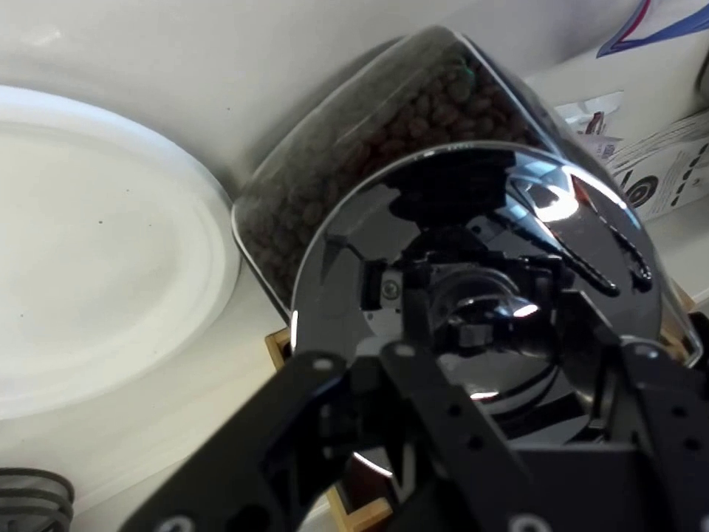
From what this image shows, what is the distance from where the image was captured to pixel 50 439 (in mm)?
415

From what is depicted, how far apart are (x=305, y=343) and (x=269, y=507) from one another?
11.4 centimetres

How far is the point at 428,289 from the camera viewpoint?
0.17 meters

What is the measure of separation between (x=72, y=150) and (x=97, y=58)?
0.136 feet

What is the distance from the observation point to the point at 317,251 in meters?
0.19

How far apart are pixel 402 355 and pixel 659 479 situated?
0.190ft

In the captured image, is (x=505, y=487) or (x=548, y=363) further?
(x=548, y=363)

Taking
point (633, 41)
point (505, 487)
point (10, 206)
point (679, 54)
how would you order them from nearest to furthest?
point (505, 487)
point (10, 206)
point (633, 41)
point (679, 54)

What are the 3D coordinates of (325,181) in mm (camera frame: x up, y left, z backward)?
(34, 11, -220)

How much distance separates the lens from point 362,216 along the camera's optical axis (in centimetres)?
18.6

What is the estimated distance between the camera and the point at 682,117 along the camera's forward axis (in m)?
0.44

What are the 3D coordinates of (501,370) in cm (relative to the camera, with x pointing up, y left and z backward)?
(-3.5, -5.0, -18.1)

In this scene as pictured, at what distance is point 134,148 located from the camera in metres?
0.24

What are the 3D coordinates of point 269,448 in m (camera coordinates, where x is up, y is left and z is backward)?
(-0.031, 0.014, -0.093)

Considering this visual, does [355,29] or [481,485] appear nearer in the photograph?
[481,485]

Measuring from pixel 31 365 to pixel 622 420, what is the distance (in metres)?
0.34

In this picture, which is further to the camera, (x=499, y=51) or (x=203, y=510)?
(x=499, y=51)

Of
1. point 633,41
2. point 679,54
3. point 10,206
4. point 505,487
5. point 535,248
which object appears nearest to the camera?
point 505,487

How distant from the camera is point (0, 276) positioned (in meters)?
0.29

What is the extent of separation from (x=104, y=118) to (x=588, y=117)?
314mm

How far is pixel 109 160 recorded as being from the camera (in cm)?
25.4

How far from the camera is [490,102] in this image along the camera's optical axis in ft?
0.65

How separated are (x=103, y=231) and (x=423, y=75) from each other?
183mm
